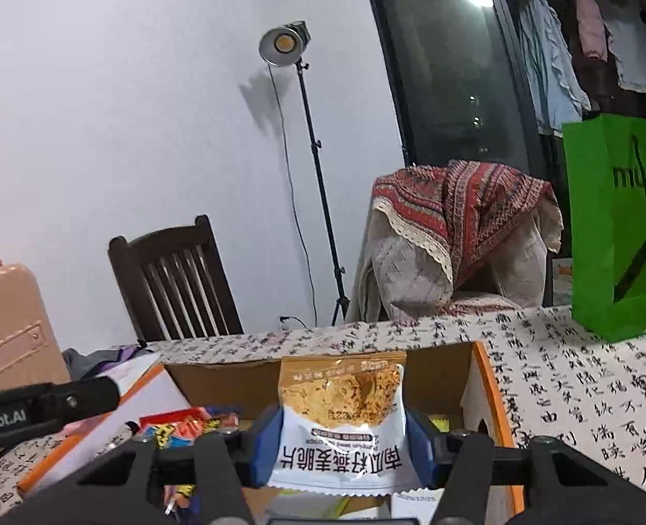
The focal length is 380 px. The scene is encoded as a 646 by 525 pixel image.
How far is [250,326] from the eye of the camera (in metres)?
1.43

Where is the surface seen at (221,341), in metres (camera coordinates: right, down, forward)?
(-0.178, 0.134, 0.645)

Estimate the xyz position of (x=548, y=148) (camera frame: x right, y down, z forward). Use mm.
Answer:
(1416, -793, 2101)

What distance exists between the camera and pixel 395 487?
109 mm

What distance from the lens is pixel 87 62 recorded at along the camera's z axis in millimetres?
782

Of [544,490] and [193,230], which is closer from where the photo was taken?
[544,490]

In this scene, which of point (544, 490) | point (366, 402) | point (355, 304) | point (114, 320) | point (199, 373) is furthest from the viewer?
point (355, 304)

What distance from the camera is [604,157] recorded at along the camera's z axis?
0.33 meters

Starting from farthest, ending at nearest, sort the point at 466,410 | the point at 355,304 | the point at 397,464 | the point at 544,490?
the point at 355,304 → the point at 466,410 → the point at 397,464 → the point at 544,490

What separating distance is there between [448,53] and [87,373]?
1.99 metres

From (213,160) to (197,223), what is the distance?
1.018 ft

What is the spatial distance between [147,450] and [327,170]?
169.4 cm

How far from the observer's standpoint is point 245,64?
5.364 feet

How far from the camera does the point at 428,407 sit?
0.32 meters

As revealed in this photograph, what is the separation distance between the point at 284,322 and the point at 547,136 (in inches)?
78.22

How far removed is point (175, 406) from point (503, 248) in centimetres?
96.8

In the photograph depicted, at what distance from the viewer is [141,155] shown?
38.56 inches

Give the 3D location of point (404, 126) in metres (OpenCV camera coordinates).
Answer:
(0.390, -0.687, 1.802)

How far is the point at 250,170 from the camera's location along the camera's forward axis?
160.8 centimetres

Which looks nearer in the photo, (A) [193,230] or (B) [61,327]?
(B) [61,327]

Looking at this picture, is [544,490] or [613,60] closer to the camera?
[544,490]

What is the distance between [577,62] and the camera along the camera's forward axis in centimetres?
192.8

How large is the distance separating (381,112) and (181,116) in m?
0.97
